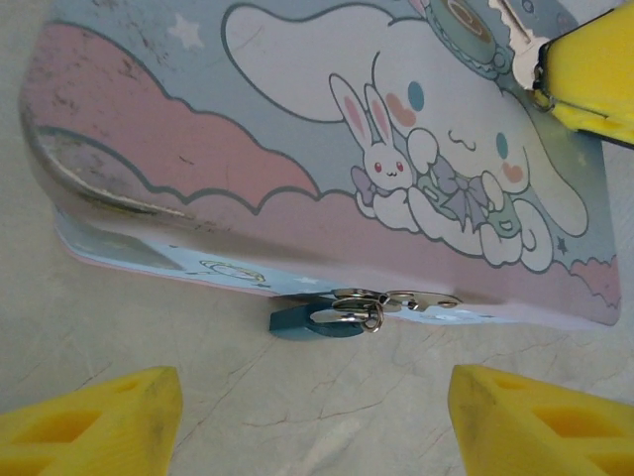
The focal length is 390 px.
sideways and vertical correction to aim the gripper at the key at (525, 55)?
6.1 centimeters right, 7.1 centimeters up.
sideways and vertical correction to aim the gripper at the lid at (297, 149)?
0.3 centimeters left, 5.5 centimeters up.
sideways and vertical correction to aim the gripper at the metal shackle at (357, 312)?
1.2 centimeters right, 0.4 centimeters up.
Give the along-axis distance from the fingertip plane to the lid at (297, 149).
0.5 centimeters.
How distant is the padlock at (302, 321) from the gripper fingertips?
3.3 centimeters.
